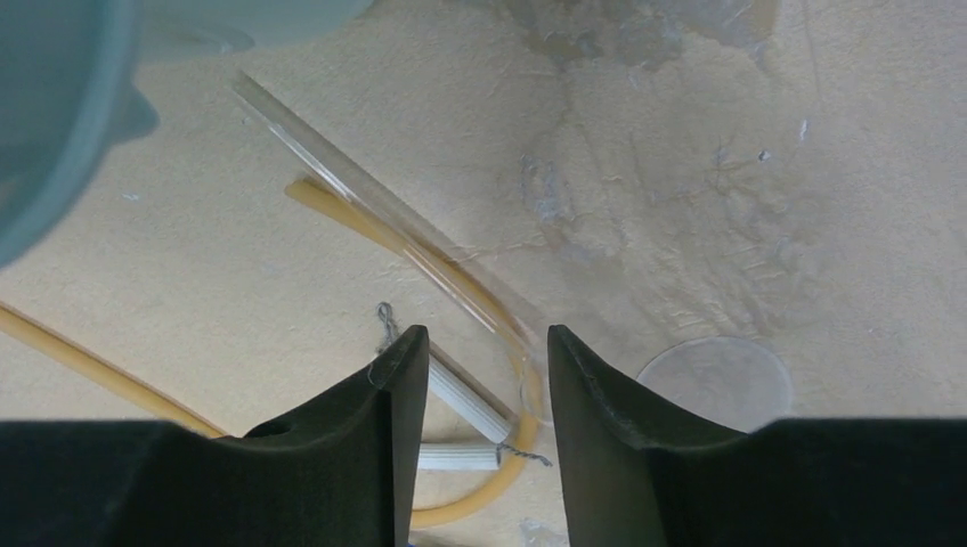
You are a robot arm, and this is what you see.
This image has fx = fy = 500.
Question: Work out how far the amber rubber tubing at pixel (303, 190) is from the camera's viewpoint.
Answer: 17.6 cm

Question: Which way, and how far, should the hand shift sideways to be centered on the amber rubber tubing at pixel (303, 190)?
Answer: 6.6 cm to the left

